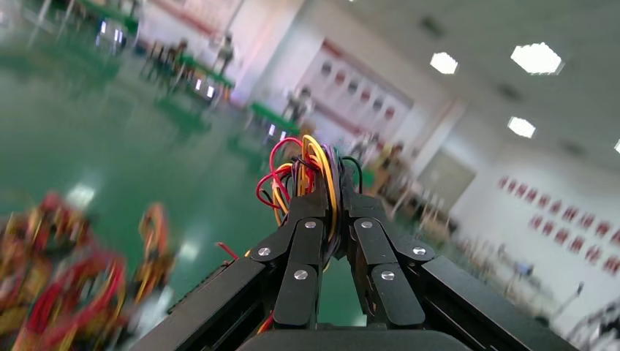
Query: How far is the spot at (467, 121) from where the picture was taken? I need it in m. Leave out the unit.
Result: 5.09
Query: How far does the spot at (286, 95) sit from the spot at (467, 121)? I need it in m. Leave out the unit.
Result: 2.90
Query: Checking: how far is the spot at (303, 56) from my camera right now? I need it in m. Leave out the unit.
Result: 4.71
Query: What is the depth value of the spot at (286, 95)? I need it in m. Leave out the unit.
Result: 4.82
